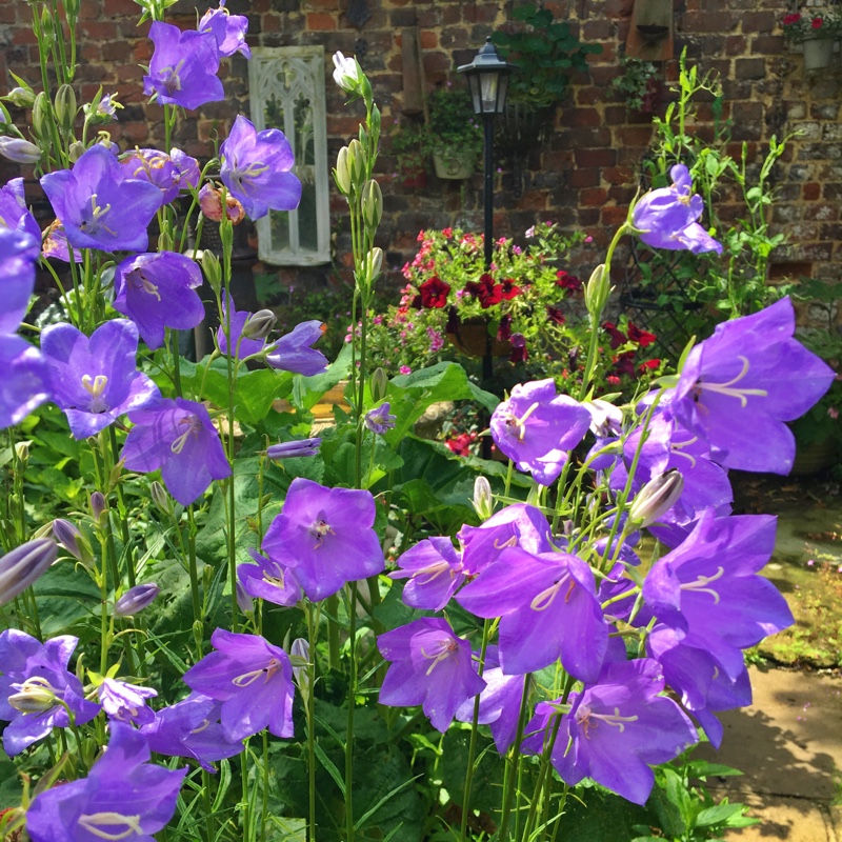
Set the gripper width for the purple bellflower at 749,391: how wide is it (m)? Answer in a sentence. A grasp on the purple bellflower at 749,391 requires a jaw opening of about 0.058 m.
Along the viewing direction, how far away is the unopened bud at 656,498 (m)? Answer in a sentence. The distance between the lens and the unopened bud at 656,498 is 0.456 m.
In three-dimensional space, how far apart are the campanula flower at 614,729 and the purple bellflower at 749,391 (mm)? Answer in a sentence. The segment joining the campanula flower at 614,729 and the purple bellflower at 749,391 has a length of 130 mm.
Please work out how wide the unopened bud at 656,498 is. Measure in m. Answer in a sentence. A gripper closing on the unopened bud at 656,498 needs an opening of about 0.011 m.
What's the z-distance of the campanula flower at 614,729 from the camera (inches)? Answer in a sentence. The campanula flower at 614,729 sits 19.4 in from the camera.
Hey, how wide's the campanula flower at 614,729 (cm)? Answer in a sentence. The campanula flower at 614,729 has a width of 5.5 cm.
